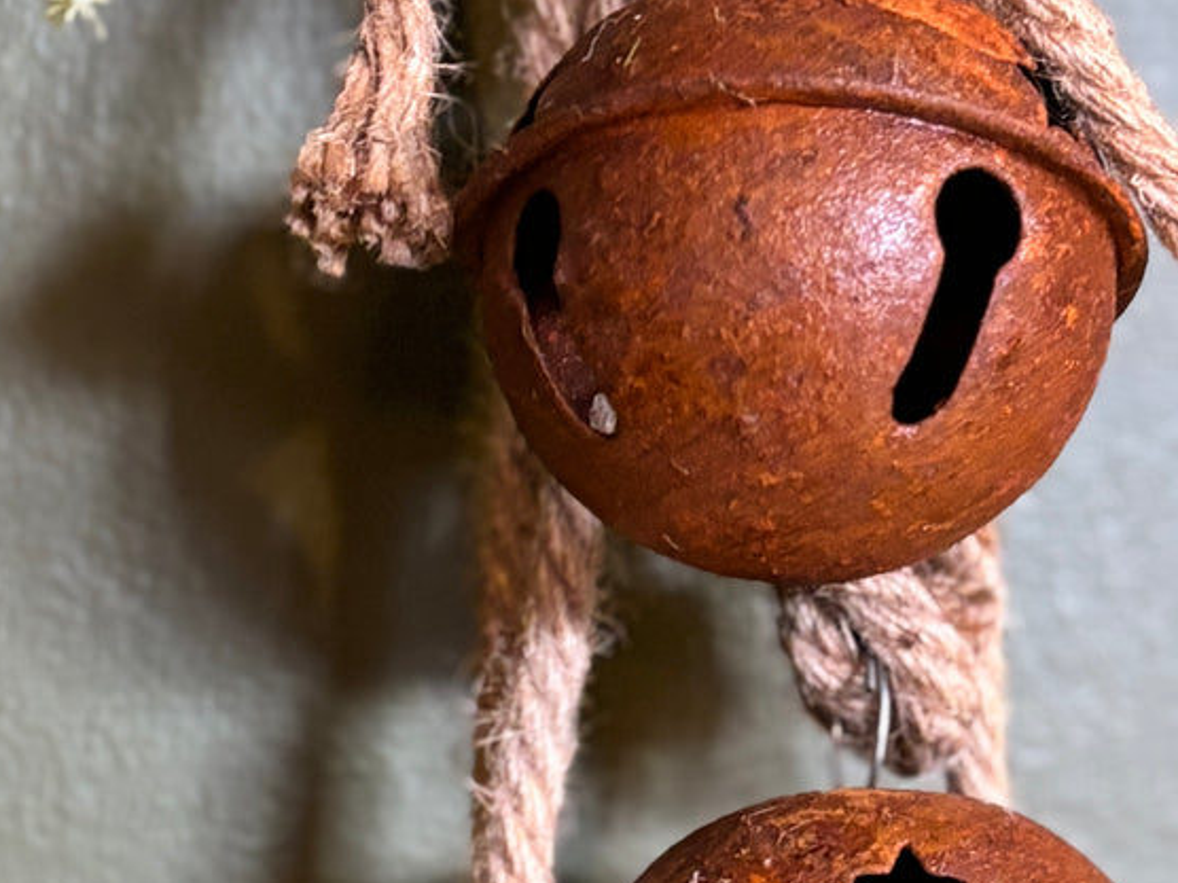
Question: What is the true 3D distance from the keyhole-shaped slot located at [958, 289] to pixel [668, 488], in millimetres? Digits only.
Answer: 33

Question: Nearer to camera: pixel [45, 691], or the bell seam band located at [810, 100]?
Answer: bell seam band located at [810, 100]

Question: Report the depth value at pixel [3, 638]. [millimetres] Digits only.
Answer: 345

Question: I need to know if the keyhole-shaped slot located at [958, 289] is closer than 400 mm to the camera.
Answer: yes

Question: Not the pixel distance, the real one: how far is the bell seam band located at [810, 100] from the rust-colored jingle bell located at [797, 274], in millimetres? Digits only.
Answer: 15

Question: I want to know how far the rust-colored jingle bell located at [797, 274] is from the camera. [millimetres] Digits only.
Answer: 261

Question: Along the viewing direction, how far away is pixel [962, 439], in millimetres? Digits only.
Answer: 271

